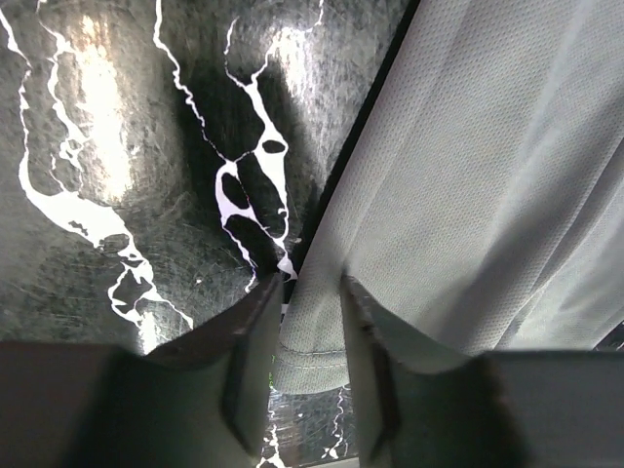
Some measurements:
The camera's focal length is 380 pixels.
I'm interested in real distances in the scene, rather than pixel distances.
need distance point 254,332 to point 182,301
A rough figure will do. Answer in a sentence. A string stretched from point 254,332 to point 182,301 would measure 6 cm.
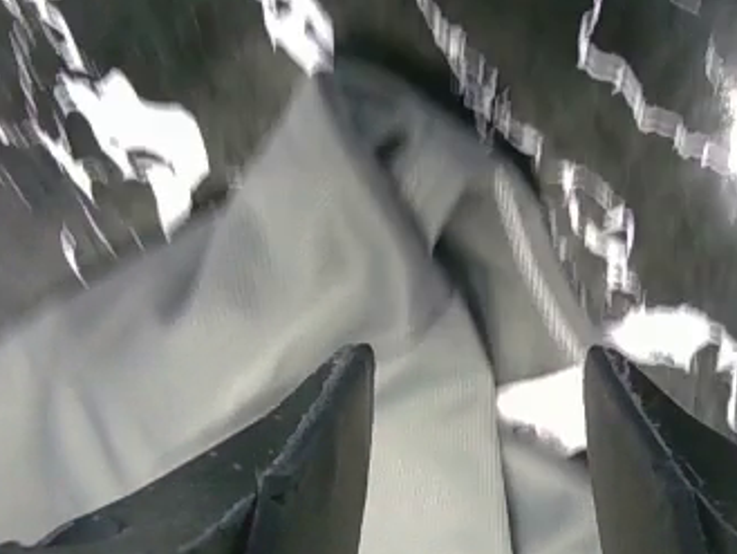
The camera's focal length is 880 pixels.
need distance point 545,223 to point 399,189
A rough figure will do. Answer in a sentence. A string stretched from point 545,223 to point 399,189 would measure 4 cm.
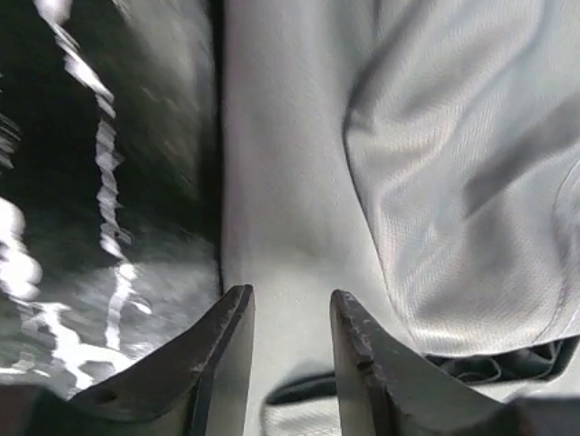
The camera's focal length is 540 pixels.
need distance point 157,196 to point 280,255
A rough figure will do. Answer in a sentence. A string stretched from point 157,196 to point 280,255 would measure 4 cm.
